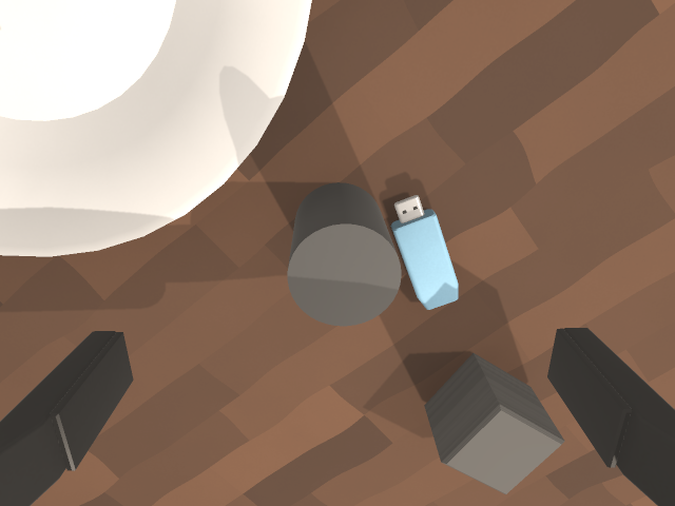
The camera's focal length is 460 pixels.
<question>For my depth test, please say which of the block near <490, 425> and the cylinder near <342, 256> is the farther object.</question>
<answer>block</answer>
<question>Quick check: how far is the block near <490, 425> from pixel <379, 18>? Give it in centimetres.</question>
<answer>13.2</answer>
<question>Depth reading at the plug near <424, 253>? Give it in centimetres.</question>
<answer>15.3</answer>
